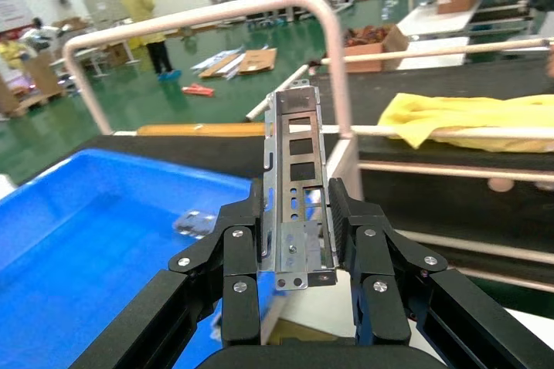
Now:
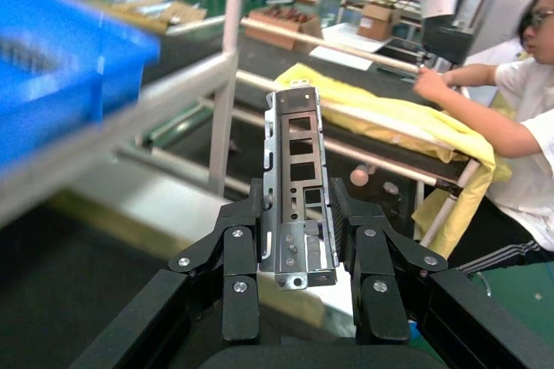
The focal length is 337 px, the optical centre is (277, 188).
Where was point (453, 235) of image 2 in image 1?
out of view
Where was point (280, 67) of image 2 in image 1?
[377, 97]
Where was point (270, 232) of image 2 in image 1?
moved
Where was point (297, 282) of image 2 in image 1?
moved
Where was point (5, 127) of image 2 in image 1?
hidden
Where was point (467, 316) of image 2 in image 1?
on the gripper
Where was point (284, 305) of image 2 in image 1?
out of view
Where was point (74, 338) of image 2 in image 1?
out of view
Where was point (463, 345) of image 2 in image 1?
on the gripper
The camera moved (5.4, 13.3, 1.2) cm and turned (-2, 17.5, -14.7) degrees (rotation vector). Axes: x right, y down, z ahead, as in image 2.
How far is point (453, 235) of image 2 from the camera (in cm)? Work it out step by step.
Match in image 1: out of view, so can't triangulate
Estimated depth ~ 85.4 cm
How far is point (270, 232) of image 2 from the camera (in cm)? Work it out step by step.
Match in image 1: it moved, so can't triangulate
Estimated depth ~ 14.8 cm
